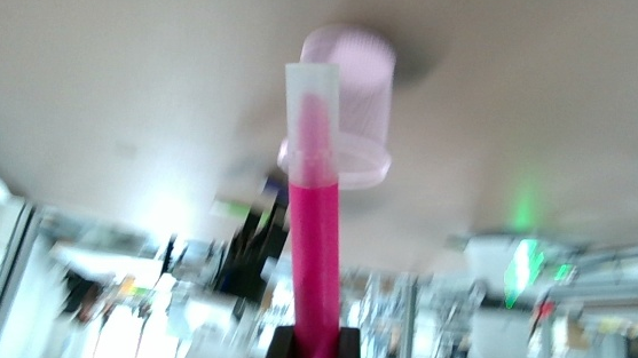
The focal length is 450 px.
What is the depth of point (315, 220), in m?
0.135
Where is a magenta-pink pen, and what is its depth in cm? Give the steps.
Pixel: (312, 81)
Edge pixels: (292, 255), (338, 255)
Span in pixels = 338 - 292 = 46 px
Real span ≈ 1.4 cm
Depth = focal length * real span / span in pixels = 450 * 1.4 / 46 = 13.7 cm
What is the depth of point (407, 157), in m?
0.559
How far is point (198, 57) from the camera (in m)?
0.397
